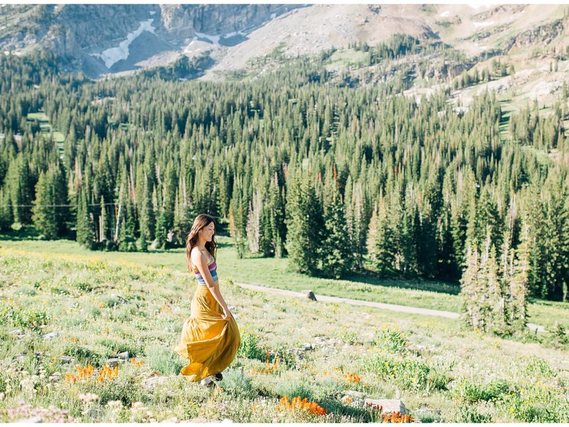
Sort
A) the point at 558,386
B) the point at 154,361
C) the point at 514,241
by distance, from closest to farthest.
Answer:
the point at 154,361 < the point at 558,386 < the point at 514,241

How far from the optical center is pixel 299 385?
24.6 ft

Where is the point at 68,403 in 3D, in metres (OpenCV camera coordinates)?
(-3.25, 2.85, 6.38)

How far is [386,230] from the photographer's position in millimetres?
65692

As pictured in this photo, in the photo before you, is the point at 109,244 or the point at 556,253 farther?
the point at 109,244

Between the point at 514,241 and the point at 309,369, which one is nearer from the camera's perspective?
the point at 309,369

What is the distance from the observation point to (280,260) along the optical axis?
7053cm

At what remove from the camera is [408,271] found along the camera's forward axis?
225 ft

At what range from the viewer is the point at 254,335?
11.1 m

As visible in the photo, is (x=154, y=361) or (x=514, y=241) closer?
(x=154, y=361)

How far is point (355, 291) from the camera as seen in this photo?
4859cm

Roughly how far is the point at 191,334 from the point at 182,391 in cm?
97

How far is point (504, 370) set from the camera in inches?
457

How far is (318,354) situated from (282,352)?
108cm

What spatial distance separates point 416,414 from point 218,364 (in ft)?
11.9

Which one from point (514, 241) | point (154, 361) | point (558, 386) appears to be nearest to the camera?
point (154, 361)

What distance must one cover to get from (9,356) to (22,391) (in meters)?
1.76

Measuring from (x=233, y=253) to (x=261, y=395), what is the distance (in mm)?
70383

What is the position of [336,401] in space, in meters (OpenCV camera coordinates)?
(0.93, 3.37, 7.47)

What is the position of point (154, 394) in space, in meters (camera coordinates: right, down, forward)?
(-2.15, 3.00, 6.96)

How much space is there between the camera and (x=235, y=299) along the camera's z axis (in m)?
18.6

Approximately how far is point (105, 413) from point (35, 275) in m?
11.2

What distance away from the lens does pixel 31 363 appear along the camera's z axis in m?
7.51
